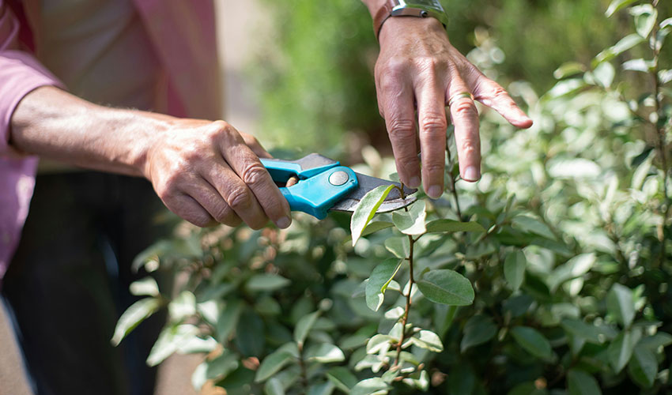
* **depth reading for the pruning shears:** 61.0 cm.
